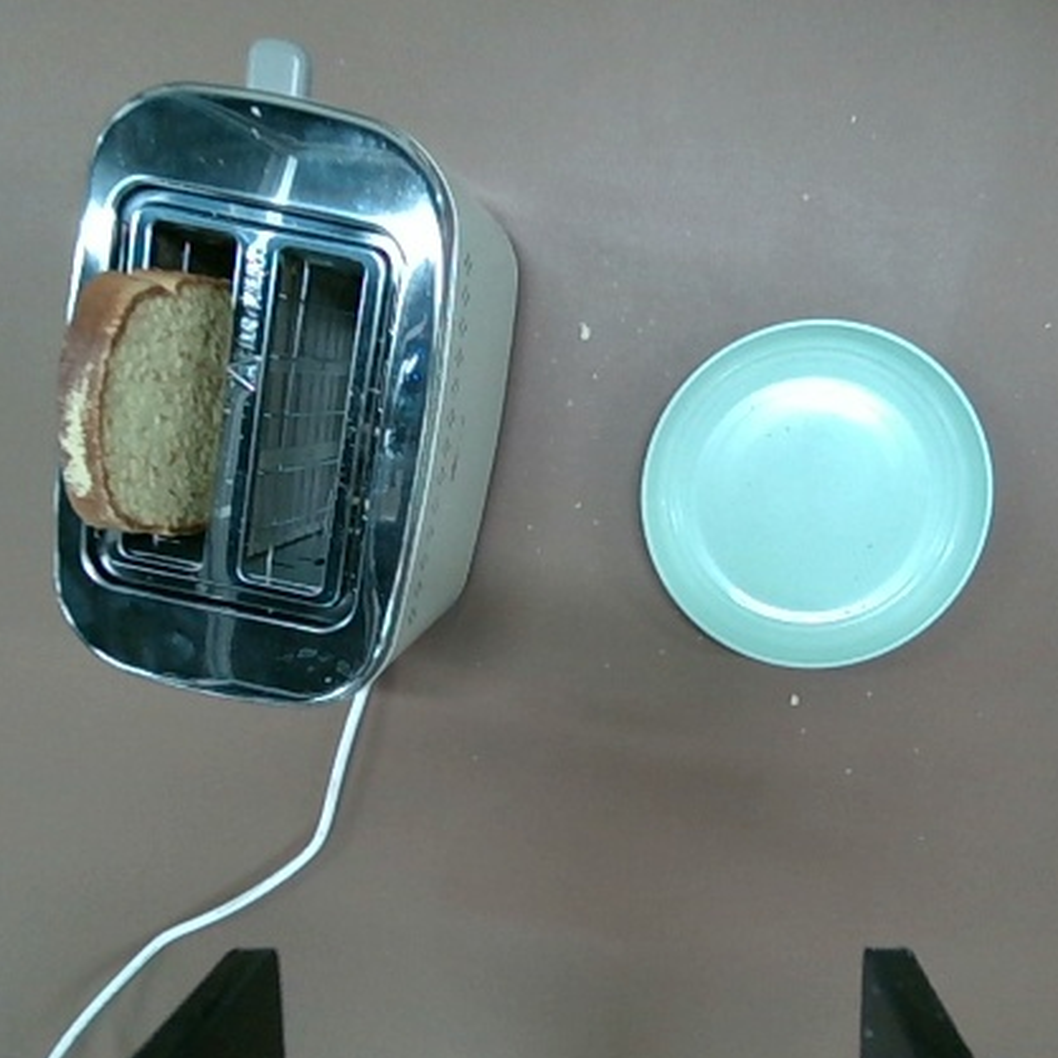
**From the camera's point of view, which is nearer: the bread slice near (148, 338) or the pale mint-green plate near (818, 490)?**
the bread slice

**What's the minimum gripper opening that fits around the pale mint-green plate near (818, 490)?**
approximately 19.7 centimeters

